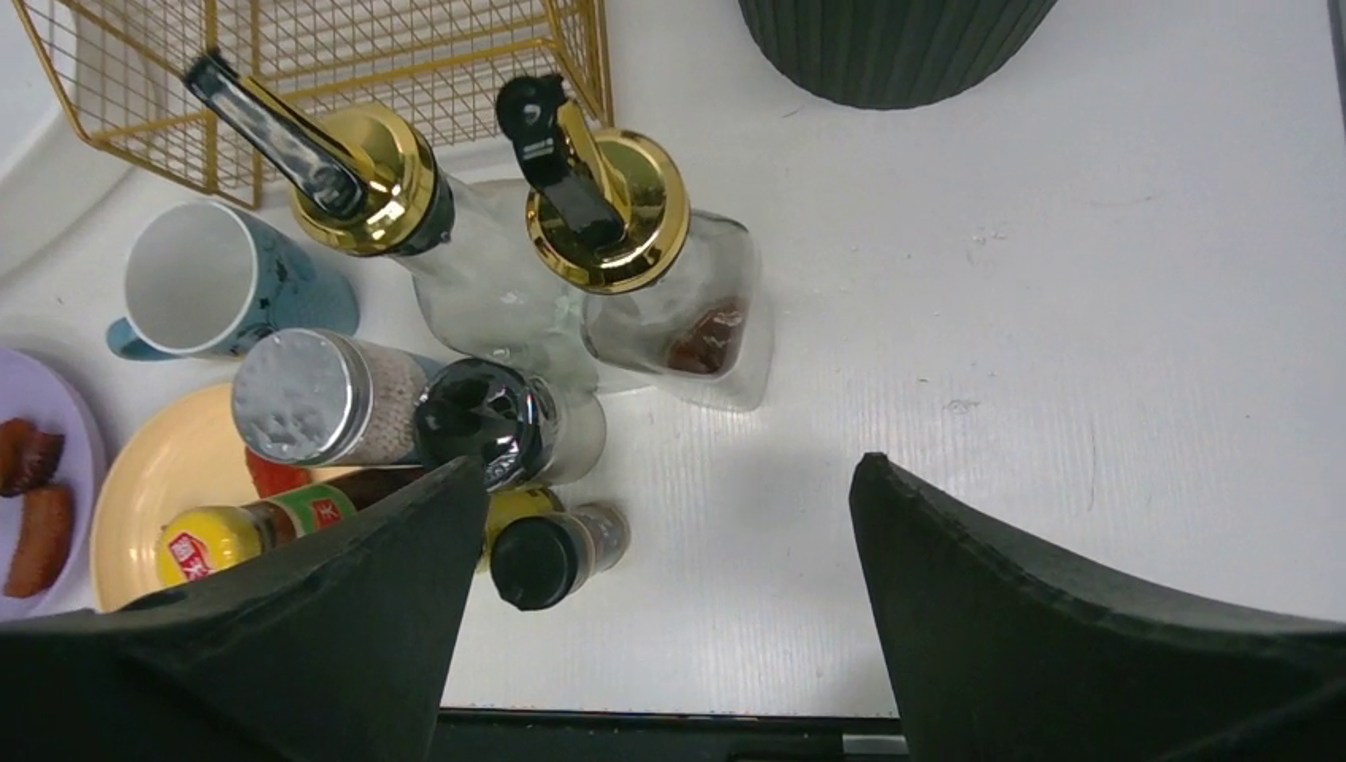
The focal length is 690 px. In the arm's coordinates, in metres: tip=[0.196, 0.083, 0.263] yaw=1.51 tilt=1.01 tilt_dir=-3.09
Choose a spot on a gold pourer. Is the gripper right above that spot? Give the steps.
Gold pourer: at (610, 210)
Where the gripper would land: (752, 467)
Error right in the picture: about -0.006 m
Error up in the picture: about 0.049 m
Picture right, in the arm's axes = (cos(yaw), sin(yaw)) = (cos(1.51), sin(1.51)) = (0.061, 0.998)
Picture up, in the arm's axes = (-sin(yaw), cos(yaw)) = (-0.998, 0.061)
Move = error right * picture right + error up * picture up = -0.006 * (0.061, 0.998) + 0.049 * (-0.998, 0.061) = (-0.049, -0.003) m
New position = tip + move = (0.196, 0.083) + (-0.049, -0.003) = (0.147, 0.080) m
Length of the move = sqrt((-0.049)^2 + (-0.003)^2) = 0.049 m
Lined up (within 0.02 m)? 0.049 >= 0.02, so no
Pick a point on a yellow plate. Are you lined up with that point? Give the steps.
Yellow plate: at (180, 469)
Where the gripper would land: (752, 467)
Error right in the picture: about -0.372 m
Error up in the picture: about 0.001 m
Picture right, in the arm's axes = (cos(yaw), sin(yaw)) = (cos(1.51), sin(1.51)) = (0.061, 0.998)
Picture up, in the arm's axes = (-sin(yaw), cos(yaw)) = (-0.998, 0.061)
Move = error right * picture right + error up * picture up = -0.372 * (0.061, 0.998) + 0.001 * (-0.998, 0.061) = (-0.024, -0.371) m
New position = tip + move = (0.196, 0.083) + (-0.024, -0.371) = (0.172, -0.288) m
Length of the move = sqrt((-0.024)^2 + (-0.371)^2) = 0.372 m
Lined up (within 0.02 m)? 0.372 >= 0.02, so no
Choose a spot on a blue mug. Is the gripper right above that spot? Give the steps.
Blue mug: at (226, 284)
Where the gripper would land: (752, 467)
Error right in the picture: about -0.304 m
Error up in the picture: about 0.110 m
Picture right, in the arm's axes = (cos(yaw), sin(yaw)) = (cos(1.51), sin(1.51)) = (0.061, 0.998)
Picture up, in the arm's axes = (-sin(yaw), cos(yaw)) = (-0.998, 0.061)
Move = error right * picture right + error up * picture up = -0.304 * (0.061, 0.998) + 0.110 * (-0.998, 0.061) = (-0.128, -0.297) m
New position = tip + move = (0.196, 0.083) + (-0.128, -0.297) = (0.068, -0.214) m
Length of the move = sqrt((-0.128)^2 + (-0.297)^2) = 0.323 m
Lined up (within 0.02 m)? 0.323 >= 0.02, so no
